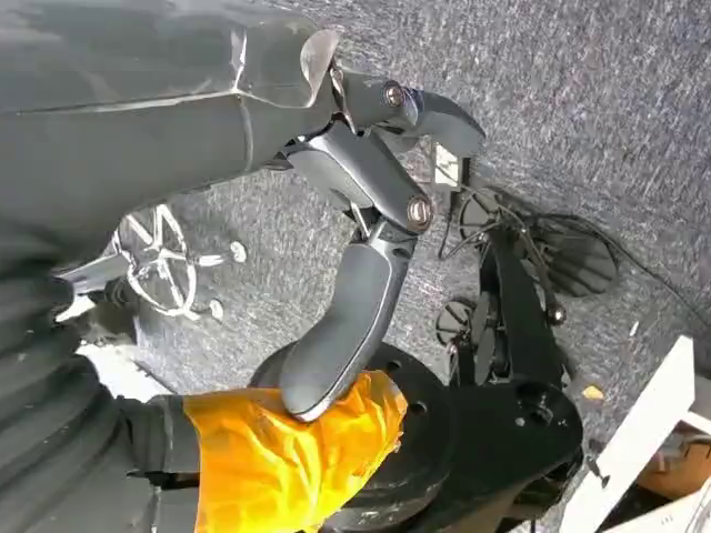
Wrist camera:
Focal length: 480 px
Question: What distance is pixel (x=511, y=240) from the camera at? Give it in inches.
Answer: Close to 24.1 in.

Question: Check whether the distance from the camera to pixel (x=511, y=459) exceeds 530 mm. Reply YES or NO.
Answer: NO

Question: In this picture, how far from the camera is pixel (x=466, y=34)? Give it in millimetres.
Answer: 634 mm.

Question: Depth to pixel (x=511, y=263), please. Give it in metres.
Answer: It's 0.535 m away.

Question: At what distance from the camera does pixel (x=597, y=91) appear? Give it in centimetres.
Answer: Its depth is about 56.0 cm.

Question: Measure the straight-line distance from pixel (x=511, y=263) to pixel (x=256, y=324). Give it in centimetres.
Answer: 74.4 cm or so.

